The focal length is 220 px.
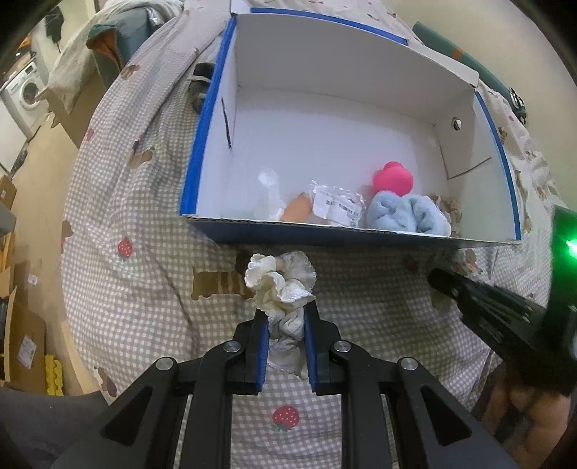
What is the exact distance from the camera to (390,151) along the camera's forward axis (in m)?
0.260

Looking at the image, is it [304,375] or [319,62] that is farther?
[319,62]

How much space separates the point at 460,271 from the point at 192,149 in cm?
33.1

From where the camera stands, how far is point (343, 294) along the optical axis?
0.206 meters

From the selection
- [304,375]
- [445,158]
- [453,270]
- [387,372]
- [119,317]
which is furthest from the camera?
[445,158]

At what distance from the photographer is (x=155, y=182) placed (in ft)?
0.720

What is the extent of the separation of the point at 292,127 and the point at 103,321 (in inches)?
12.06

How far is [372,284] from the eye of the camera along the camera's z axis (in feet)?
0.700

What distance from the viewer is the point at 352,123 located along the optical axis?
0.847 feet

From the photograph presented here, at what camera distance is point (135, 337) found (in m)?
0.159

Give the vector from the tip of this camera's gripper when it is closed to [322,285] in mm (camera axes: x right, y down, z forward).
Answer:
(35, 3, 76)

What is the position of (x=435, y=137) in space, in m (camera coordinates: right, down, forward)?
(0.249, -0.180, 0.277)

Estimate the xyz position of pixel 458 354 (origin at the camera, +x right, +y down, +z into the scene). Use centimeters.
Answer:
(19.2, 12.2, 16.9)

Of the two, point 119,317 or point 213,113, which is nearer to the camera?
point 213,113

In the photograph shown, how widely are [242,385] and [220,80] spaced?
18.3cm

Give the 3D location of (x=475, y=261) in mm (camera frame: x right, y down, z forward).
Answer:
(281, 24, 241)

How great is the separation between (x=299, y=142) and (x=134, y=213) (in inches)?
8.11

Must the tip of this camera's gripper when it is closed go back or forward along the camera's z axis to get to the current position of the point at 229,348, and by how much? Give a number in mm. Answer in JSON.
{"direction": "back", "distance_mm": 51}

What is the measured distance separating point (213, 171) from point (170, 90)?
27.0 cm

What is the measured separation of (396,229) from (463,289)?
0.286 feet

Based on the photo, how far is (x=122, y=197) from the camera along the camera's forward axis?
21.0 cm

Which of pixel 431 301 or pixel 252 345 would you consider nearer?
pixel 252 345

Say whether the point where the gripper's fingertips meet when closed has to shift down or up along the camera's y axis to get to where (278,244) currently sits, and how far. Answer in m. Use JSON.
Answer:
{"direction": "up", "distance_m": 0.036}

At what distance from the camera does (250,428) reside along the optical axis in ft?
0.437

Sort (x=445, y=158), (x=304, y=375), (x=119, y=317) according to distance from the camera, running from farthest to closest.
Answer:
(x=445, y=158), (x=119, y=317), (x=304, y=375)

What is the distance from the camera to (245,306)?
0.189m

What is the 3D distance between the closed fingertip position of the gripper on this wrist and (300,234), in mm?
46
